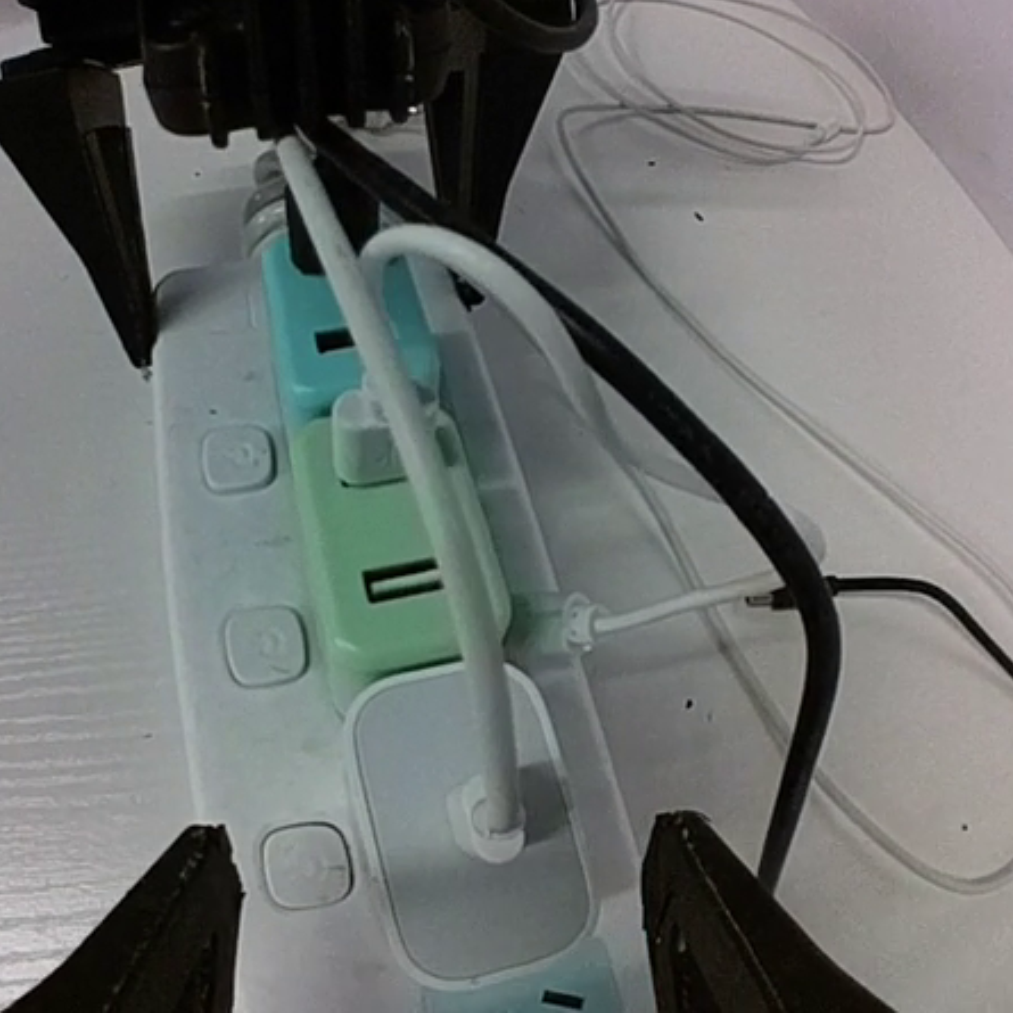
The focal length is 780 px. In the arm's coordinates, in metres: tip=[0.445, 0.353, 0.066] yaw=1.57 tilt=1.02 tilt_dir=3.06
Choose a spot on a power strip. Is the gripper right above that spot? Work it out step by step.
Power strip: at (262, 722)
Spot straight below the gripper: (441, 867)
Gap right in the image: about -0.027 m
Gap up in the image: about 0.027 m
Image right, in the arm's axes = (cos(yaw), sin(yaw)) = (cos(1.57), sin(1.57)) = (0.001, 1.000)
Image up, in the arm's axes = (-sin(yaw), cos(yaw)) = (-1.000, 0.001)
Move = gap right * image right + gap up * image up = -0.027 * (0.001, 1.000) + 0.027 * (-1.000, 0.001) = (-0.027, -0.027) m
New position = tip + move = (0.445, 0.353) + (-0.027, -0.027) = (0.418, 0.326) m
Distance to move = sqrt((-0.027)^2 + (-0.027)^2) = 0.038 m
Lined up (within 0.02 m)? 0.038 >= 0.02, so no
